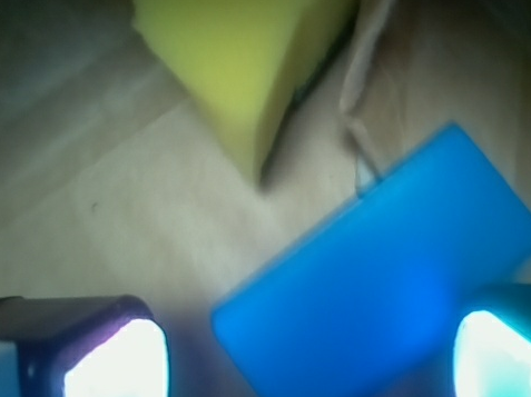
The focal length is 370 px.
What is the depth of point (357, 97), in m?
0.094
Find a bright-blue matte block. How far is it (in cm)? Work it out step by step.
Position in the image: (354, 305)
Edge pixels: (253, 386), (508, 186)
Apparent size = √((508 − 253)² + (386 − 186)²) = 324 px
True size ≈ 7.6 cm
Distance = focal length × true size / apparent size = 370 × 7.6 / 324 = 8.7 cm
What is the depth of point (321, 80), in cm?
9.8
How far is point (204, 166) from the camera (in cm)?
9.6
